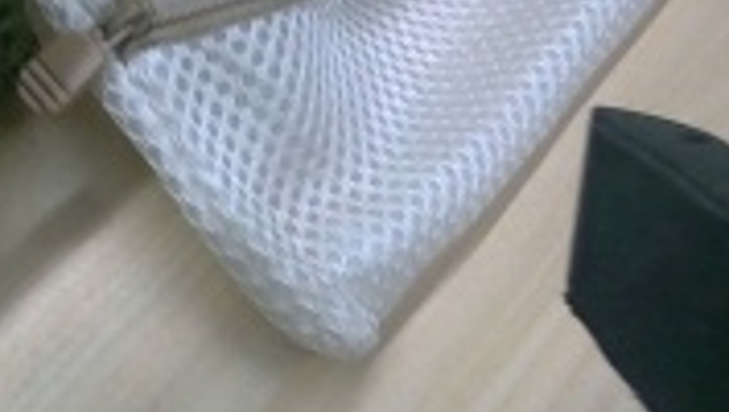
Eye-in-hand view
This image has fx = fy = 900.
I need the actual distance from the point at <129, 158> to the point at <640, 162>, not the on-screen one. Answer: 118mm.
I need the actual distance from the point at <504, 67> to the point at <483, 183>, not the on-screen one. Answer: 32mm.
I need the actual distance from the point at <661, 51> to the point at <661, 170>, not the on-screen one. Answer: 145mm.
Depth estimate for the point at <504, 67>, please. Answer: 200mm.
Let me know the depth of the point at <129, 158>. Answer: 183mm.
distance camera the point at <661, 51> Answer: 224mm.
